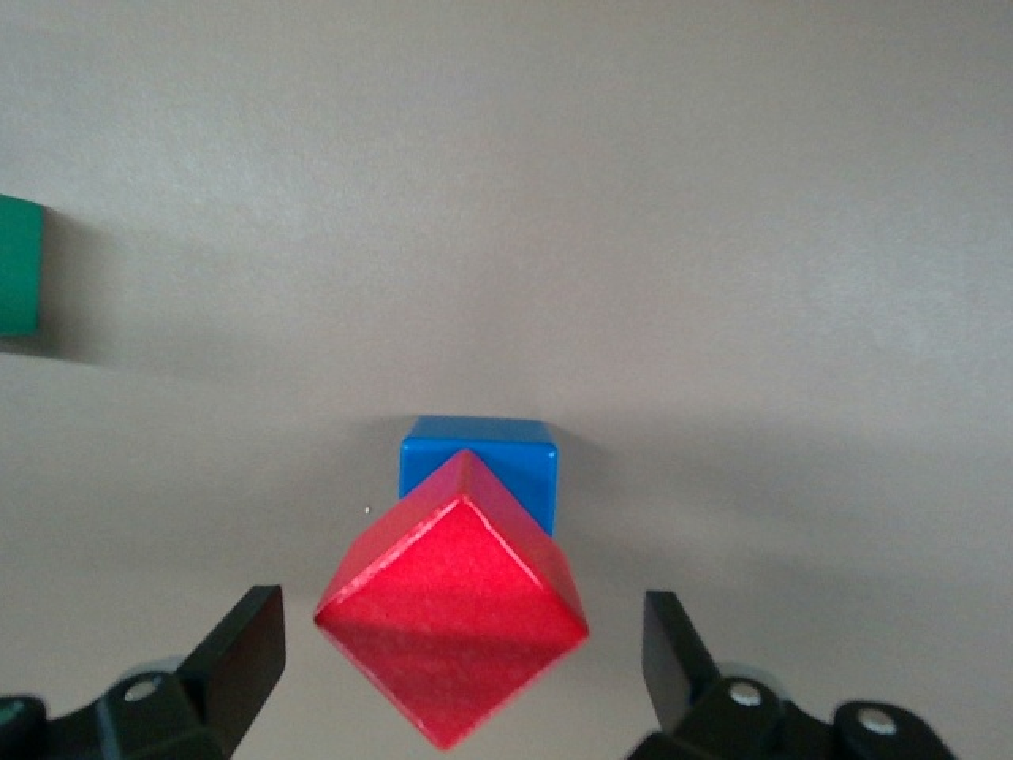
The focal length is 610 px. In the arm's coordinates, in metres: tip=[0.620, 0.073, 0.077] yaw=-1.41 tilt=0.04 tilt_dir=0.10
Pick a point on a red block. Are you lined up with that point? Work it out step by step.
Red block: pixel (455, 615)
Where the gripper would land: (470, 605)
Offset right in the image ≈ -0.003 m
Offset up in the image ≈ 0.002 m
Image right, in the arm's axes = (cos(yaw), sin(yaw)) = (cos(-1.41), sin(-1.41)) = (0.160, -0.987)
Image up, in the arm's axes = (-sin(yaw), cos(yaw)) = (0.987, 0.160)
Move = offset right × image right + offset up × image up = -0.003 × (0.160, -0.987) + 0.002 × (0.987, 0.160) = (0.001, 0.003) m
Target = tip + move = (0.620, 0.073) + (0.001, 0.003) = (0.621, 0.076) m
Distance to move = √(0.001² + 0.003²) = 0.003 m
Lined up (within 0.02 m)? 0.003 < 0.02, so yes
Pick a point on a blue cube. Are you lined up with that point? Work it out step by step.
Blue cube: pixel (478, 456)
Where the gripper would land: (470, 605)
Offset right in the image ≈ 0.001 m
Offset up in the image ≈ 0.033 m
Image right, in the arm's axes = (cos(yaw), sin(yaw)) = (cos(-1.41), sin(-1.41)) = (0.160, -0.987)
Image up, in the arm's axes = (-sin(yaw), cos(yaw)) = (0.987, 0.160)
Move = offset right × image right + offset up × image up = 0.001 × (0.160, -0.987) + 0.033 × (0.987, 0.160) = (0.033, 0.004) m
Target = tip + move = (0.620, 0.073) + (0.033, 0.004) = (0.653, 0.077) m
Distance to move = √(0.033² + 0.004²) = 0.033 m
Lined up (within 0.02 m)? 0.033 ≥ 0.02, so no
